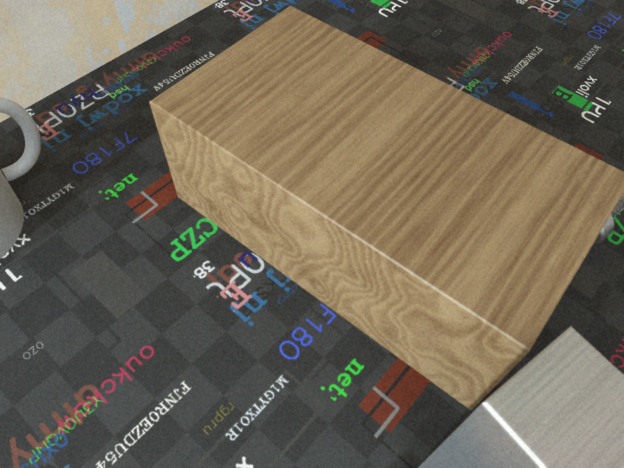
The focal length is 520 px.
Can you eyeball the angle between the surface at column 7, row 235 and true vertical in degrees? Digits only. 3
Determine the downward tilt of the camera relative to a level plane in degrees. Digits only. 56
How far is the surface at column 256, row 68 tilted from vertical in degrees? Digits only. 90
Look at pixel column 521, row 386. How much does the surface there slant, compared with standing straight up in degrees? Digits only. 90
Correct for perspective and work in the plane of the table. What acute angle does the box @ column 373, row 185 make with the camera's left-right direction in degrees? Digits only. 39
